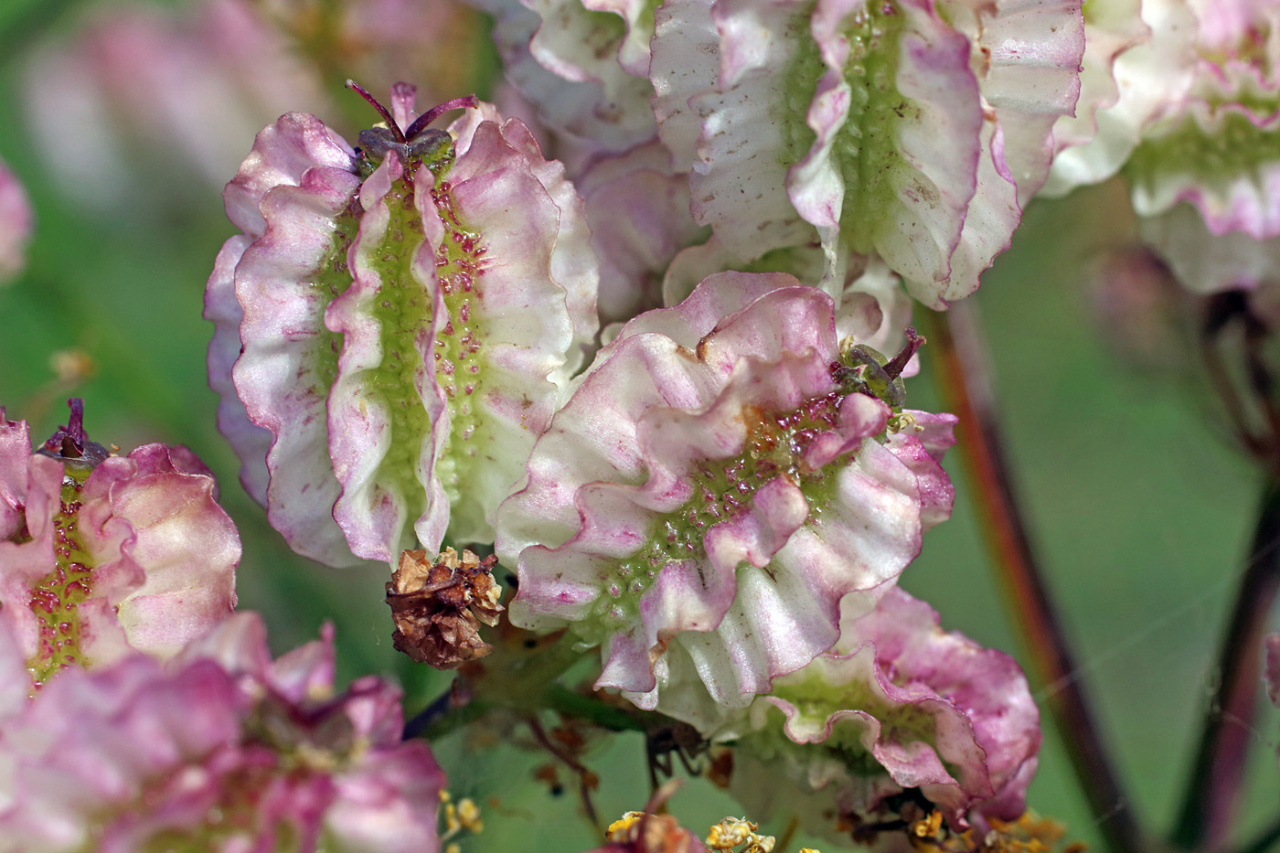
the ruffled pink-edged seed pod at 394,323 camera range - 45 millimetres.
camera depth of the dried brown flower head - 45 millimetres.
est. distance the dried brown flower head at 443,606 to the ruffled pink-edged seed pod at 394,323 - 7 millimetres.
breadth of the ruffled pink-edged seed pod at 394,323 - 9 millimetres.
